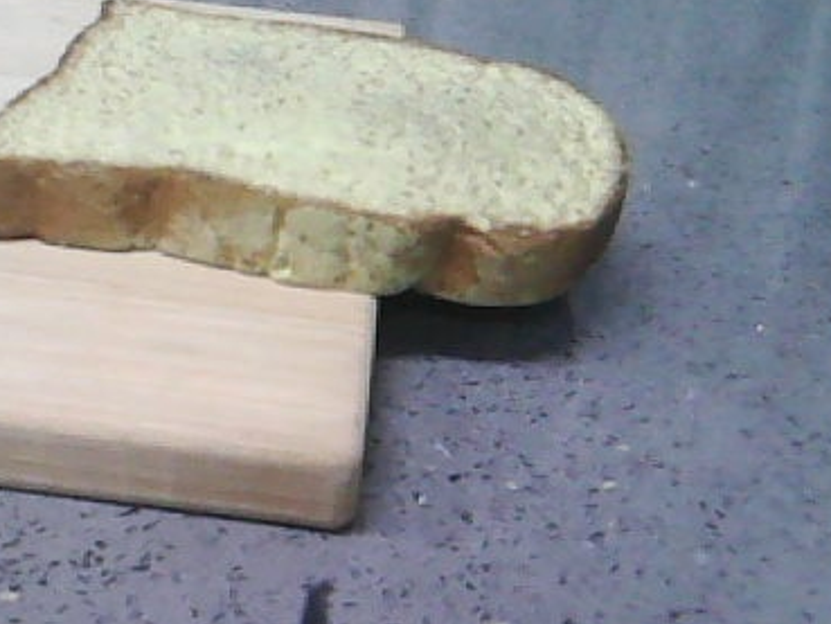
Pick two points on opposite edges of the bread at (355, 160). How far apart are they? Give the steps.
True size ~ 14.1 cm
Opposite edges: (5, 108), (622, 200)
Apparent size = sqrt((622 - 5)**2 + (200 - 108)**2) = 624 px
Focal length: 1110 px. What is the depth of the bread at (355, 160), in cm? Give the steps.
Distance from the camera = focal length * true size / apparent size = 1110 * 14.1 / 624 = 25.1 cm
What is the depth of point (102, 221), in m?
0.24
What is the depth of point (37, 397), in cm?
20.0
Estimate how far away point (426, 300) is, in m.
0.27
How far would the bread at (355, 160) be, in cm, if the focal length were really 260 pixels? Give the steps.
Distance from the camera = focal length * true size / apparent size = 260 * 14.1 / 624 = 5.9 cm
